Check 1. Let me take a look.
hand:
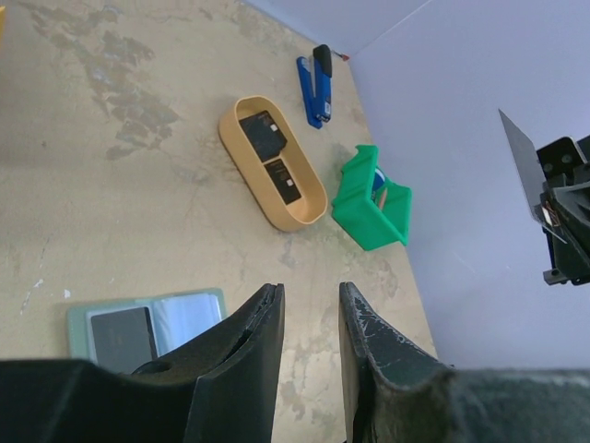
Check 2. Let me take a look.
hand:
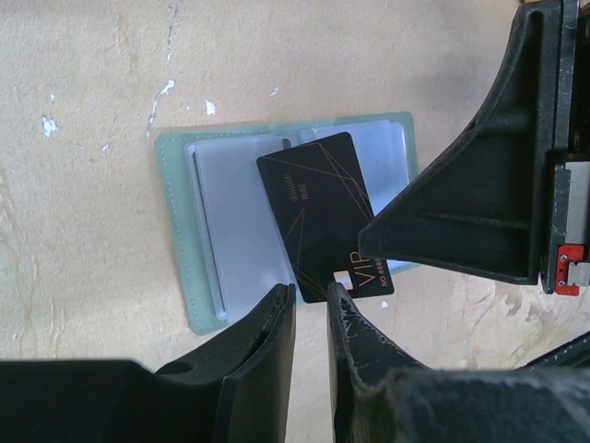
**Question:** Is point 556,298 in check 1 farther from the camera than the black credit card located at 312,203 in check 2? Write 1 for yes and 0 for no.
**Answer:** 1

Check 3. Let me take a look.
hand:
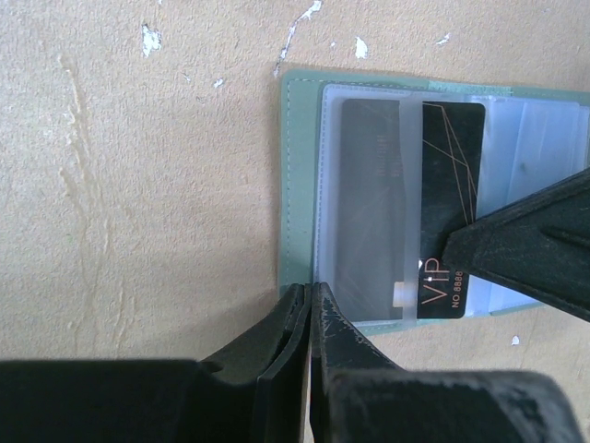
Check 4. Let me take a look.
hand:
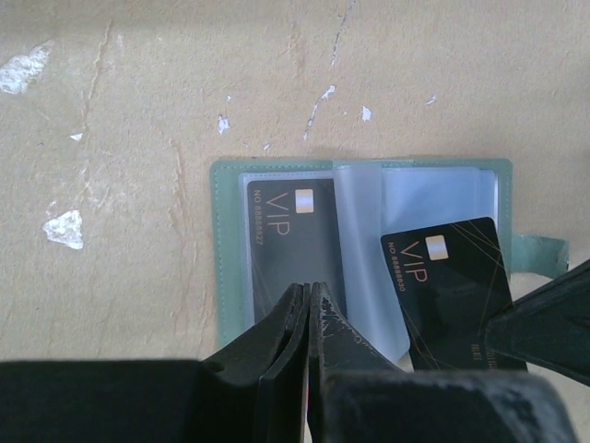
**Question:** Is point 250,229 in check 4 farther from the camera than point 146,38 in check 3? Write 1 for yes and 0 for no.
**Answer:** 1

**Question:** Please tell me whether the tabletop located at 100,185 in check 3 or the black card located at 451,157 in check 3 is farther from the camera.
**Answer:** the black card

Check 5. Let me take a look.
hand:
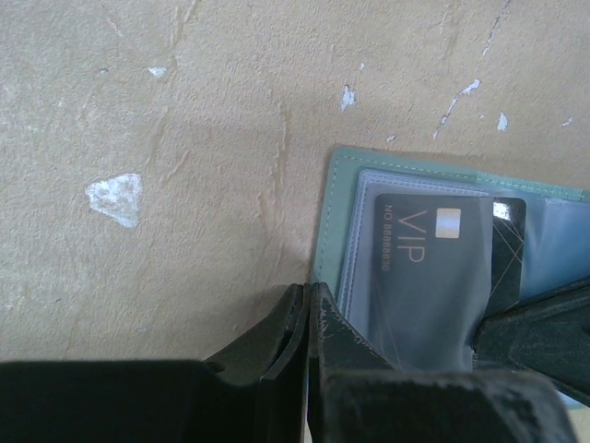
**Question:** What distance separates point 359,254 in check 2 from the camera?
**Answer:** approx. 19.8 centimeters

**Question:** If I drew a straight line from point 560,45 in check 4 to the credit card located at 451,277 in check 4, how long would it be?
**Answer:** approx. 15.3 centimeters

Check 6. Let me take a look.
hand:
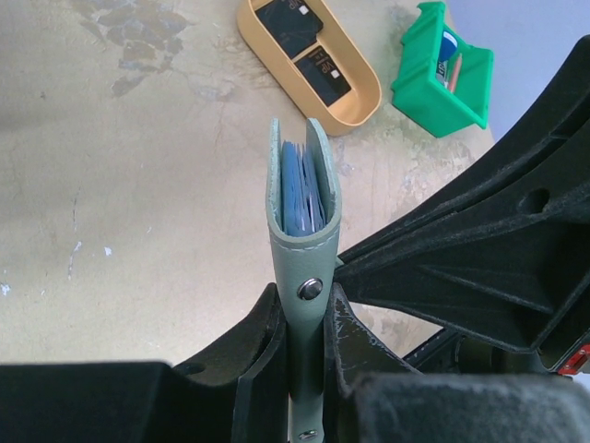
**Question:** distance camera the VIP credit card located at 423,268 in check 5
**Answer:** approx. 15.7 centimeters

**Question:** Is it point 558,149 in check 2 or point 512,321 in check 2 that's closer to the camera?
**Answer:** point 558,149 in check 2

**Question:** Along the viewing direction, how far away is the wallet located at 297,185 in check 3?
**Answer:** approx. 14.6 centimeters

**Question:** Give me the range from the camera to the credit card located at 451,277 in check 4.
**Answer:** approx. 17.0 centimeters

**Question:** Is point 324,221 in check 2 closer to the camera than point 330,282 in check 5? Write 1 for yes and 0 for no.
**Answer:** 0

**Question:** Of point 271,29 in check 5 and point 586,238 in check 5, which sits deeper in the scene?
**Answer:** point 586,238 in check 5

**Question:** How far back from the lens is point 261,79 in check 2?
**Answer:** approx. 21.8 centimeters

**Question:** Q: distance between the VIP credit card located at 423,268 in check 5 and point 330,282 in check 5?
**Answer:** approx. 3.9 centimeters

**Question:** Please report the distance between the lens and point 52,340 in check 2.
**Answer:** approx. 19.0 centimeters

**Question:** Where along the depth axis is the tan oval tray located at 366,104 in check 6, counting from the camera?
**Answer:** approx. 49.3 centimeters

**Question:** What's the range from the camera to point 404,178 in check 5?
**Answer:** approx. 15.3 centimeters

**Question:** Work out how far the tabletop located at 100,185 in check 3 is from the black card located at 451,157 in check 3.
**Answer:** approx. 12.5 centimeters

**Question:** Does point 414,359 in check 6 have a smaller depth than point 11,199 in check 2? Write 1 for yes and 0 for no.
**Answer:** 0

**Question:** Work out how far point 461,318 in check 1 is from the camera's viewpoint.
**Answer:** approx. 74.4 centimeters

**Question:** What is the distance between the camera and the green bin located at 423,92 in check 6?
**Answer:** approx. 50.3 centimeters

